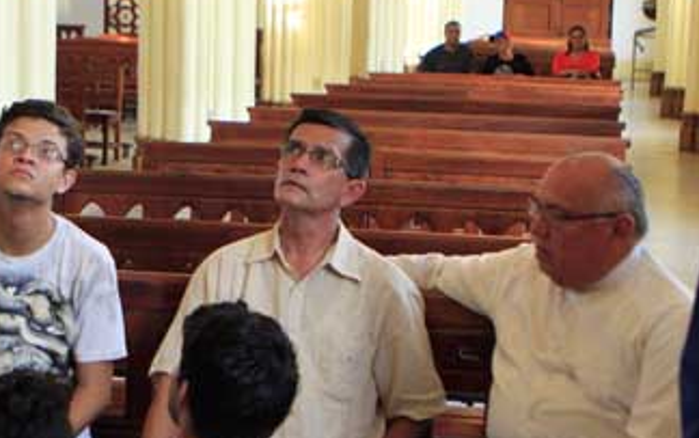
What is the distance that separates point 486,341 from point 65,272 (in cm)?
113

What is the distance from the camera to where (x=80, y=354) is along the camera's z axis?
3.21 m

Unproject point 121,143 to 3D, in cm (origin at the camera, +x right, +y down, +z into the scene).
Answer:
(-265, -88, 1569)

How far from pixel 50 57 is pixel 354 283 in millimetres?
4157

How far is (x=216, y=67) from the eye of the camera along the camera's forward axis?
12.0m

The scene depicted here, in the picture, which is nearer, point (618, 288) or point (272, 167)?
point (618, 288)

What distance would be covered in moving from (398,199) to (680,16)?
1975 cm

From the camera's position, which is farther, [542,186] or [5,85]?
[5,85]

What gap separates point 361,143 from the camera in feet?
11.3

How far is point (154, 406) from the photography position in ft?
10.7

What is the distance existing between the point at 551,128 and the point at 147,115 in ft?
13.4

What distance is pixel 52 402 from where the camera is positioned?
214 centimetres

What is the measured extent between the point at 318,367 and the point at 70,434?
119 centimetres

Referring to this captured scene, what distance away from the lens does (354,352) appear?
129 inches

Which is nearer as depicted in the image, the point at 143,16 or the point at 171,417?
the point at 171,417

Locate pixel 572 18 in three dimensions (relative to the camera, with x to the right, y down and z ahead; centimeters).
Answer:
(521, -471, 3233)

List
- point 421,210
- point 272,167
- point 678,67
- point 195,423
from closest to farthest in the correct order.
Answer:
point 195,423, point 421,210, point 272,167, point 678,67

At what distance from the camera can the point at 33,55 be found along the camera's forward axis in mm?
6893

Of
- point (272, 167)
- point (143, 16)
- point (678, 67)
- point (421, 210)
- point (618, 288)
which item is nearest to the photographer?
point (618, 288)

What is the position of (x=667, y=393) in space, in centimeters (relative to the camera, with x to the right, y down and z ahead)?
(67, 37, 295)

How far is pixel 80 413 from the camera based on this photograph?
315cm

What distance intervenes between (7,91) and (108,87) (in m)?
10.5

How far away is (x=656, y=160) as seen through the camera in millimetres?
16371
